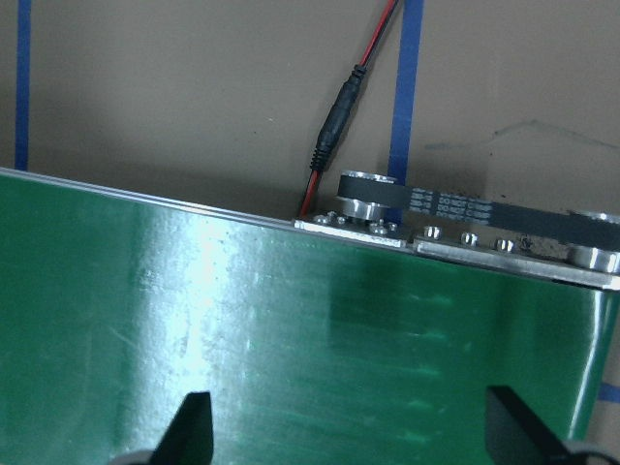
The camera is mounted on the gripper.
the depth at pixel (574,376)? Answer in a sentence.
That's 6.7 inches.
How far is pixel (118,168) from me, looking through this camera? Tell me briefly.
Maybe 11.0 inches.
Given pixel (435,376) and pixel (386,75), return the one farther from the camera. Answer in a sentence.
Pixel (386,75) is farther.
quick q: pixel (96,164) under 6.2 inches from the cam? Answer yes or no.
No.
